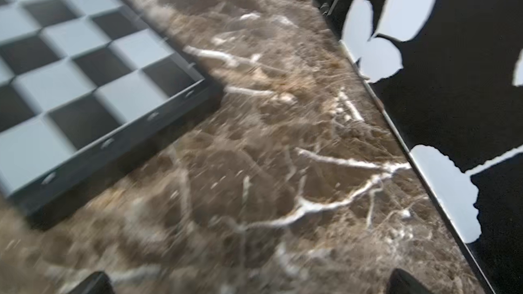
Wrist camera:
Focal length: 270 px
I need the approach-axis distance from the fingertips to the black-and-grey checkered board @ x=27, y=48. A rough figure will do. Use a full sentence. The forward offset of the black-and-grey checkered board @ x=27, y=48 from the gripper's fingertips along the gripper's pointing direction is 4 in.
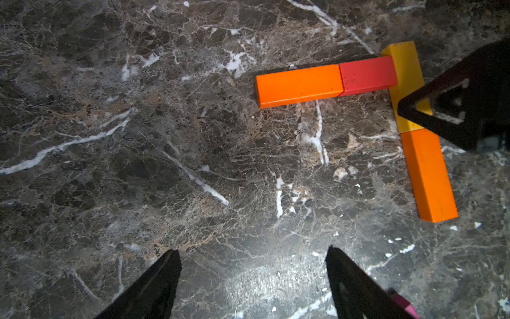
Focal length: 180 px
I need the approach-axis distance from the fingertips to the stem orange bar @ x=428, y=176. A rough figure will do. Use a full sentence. The forward offset of the stem orange bar @ x=428, y=176 from the gripper's fingertips along the gripper's pointing direction is 4 in.
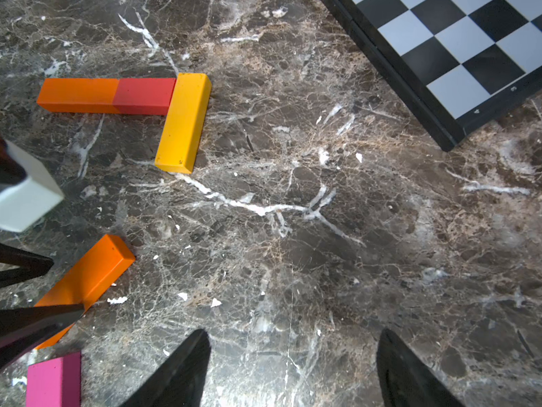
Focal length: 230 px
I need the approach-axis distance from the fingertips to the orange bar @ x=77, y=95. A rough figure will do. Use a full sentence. The forward offset of the orange bar @ x=77, y=95 from the gripper's fingertips along the gripper's pointing direction is 7 in.
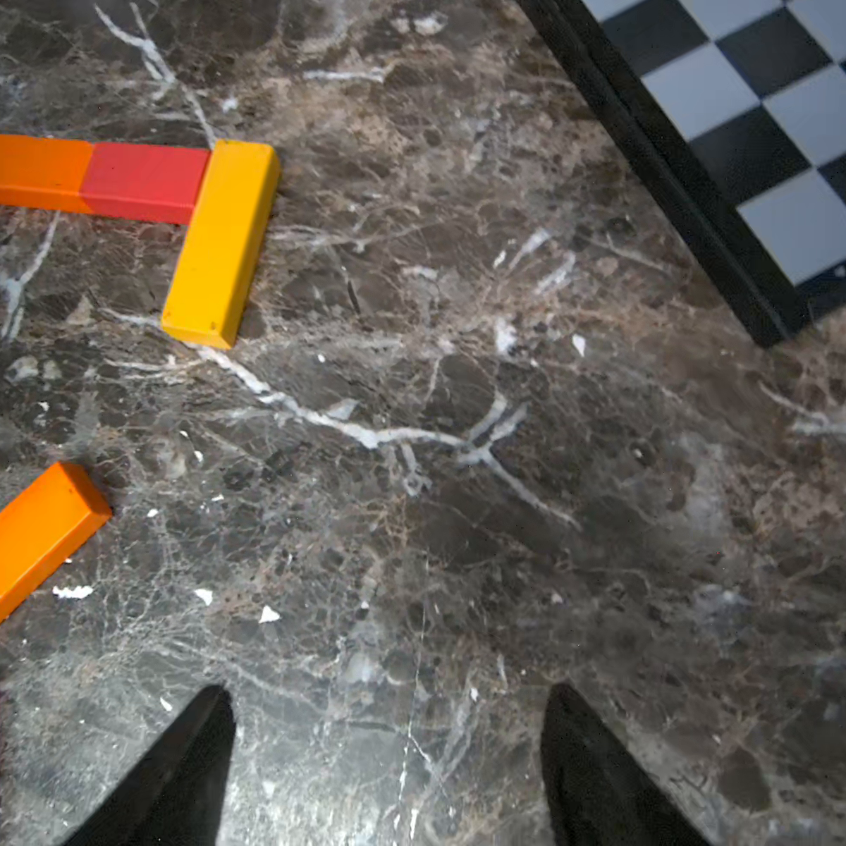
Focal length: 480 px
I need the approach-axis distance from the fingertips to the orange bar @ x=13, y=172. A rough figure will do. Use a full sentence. The forward offset of the orange bar @ x=13, y=172 from the gripper's fingertips along the gripper's pointing direction is 8 in.
